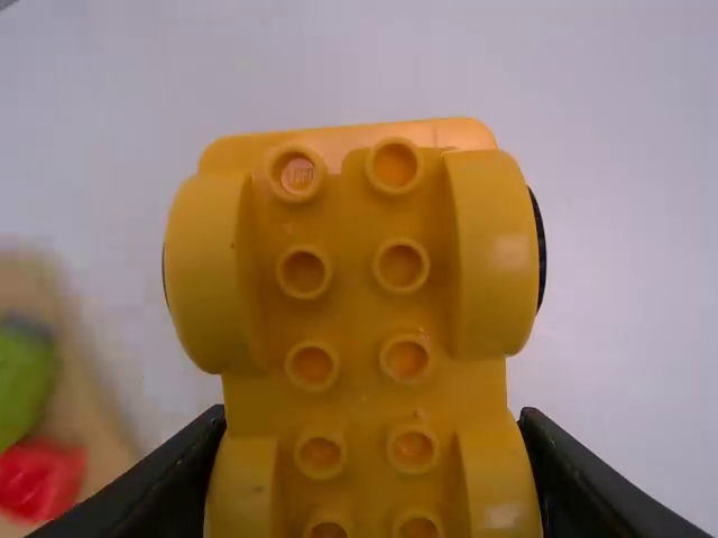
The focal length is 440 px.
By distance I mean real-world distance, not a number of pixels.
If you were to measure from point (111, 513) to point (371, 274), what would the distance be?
1.89 inches

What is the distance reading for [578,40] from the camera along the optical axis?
0.701ft

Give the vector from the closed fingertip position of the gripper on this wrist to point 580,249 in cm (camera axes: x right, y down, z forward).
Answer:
(10.1, -4.6, 11.4)

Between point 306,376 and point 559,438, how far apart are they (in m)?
0.044

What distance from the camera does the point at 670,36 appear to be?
0.684 feet

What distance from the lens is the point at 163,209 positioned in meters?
0.236

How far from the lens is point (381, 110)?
0.224 m

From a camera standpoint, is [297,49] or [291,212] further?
[297,49]

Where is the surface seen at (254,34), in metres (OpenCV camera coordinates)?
(-0.062, -0.129, 0.235)

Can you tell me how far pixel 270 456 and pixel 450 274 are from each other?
0.044 m

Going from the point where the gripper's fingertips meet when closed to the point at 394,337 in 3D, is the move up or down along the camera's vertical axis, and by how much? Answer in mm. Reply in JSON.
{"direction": "up", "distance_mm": 24}

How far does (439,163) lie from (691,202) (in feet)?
0.635

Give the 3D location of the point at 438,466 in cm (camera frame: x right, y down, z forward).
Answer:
(1.2, 3.4, 7.6)

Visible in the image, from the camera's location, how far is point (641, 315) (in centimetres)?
20.5

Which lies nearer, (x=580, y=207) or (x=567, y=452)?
(x=567, y=452)

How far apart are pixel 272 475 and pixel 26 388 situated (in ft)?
0.696

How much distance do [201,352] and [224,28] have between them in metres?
0.228

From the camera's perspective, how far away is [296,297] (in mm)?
70

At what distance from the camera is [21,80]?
0.251m

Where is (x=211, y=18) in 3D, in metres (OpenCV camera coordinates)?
(-0.086, -0.140, 0.238)

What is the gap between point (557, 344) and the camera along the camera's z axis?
0.685 ft

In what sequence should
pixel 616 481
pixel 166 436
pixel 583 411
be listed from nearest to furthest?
pixel 616 481 < pixel 583 411 < pixel 166 436

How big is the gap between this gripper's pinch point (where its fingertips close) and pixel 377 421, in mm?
21

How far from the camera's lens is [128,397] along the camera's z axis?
0.233 metres

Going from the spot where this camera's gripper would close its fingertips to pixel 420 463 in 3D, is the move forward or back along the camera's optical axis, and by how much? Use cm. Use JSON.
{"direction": "back", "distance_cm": 2.0}

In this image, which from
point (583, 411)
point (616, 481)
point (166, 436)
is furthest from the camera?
point (166, 436)

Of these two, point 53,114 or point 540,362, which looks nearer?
point 540,362
